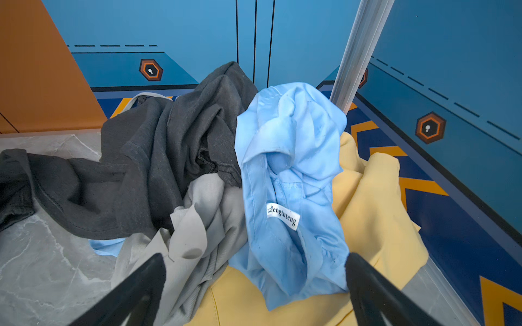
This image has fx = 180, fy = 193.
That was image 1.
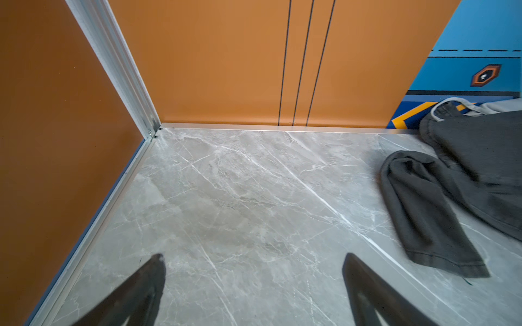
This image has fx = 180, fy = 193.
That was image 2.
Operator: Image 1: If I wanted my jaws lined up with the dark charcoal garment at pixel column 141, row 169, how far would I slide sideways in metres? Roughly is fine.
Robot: Lining my fingers up with the dark charcoal garment at pixel column 141, row 169 takes a sideways move of 0.10 m left.
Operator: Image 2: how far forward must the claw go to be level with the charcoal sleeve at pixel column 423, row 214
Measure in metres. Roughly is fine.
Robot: Looking down the gripper's axis, the fingertips are behind the charcoal sleeve at pixel column 423, row 214 by 0.14 m.
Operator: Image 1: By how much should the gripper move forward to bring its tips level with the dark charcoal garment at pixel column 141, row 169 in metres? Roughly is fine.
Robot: Projected onto the approach axis, the distance from the fingertips to the dark charcoal garment at pixel column 141, row 169 comes to 0.08 m.
